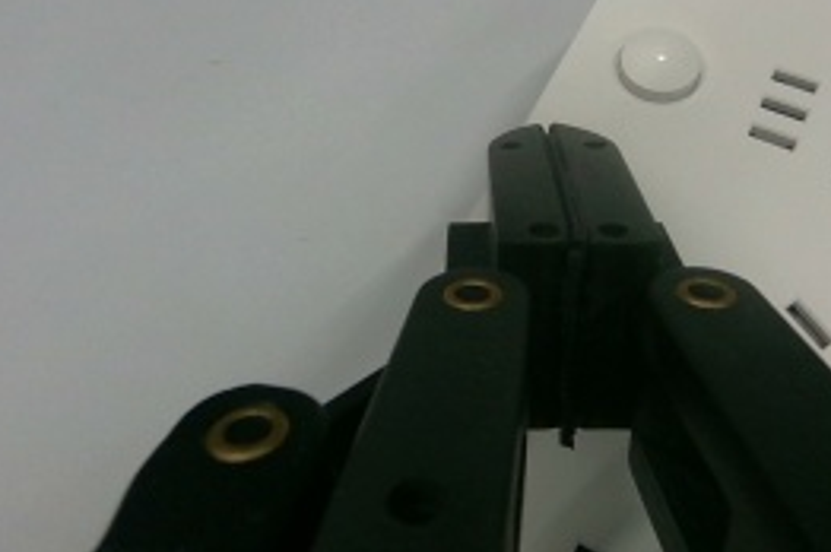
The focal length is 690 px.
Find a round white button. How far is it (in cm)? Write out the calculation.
Location: (658, 55)
Endpoints: (620, 65), (702, 65)
Span in pixels = 702 - 620 = 82 px
Actual span ≈ 1.5 cm
Depth = focal length × actual span / span in pixels = 690 × 1.5 / 82 = 12.6 cm
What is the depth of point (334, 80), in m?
0.167
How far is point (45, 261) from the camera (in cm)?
14.9
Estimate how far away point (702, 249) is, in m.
0.109
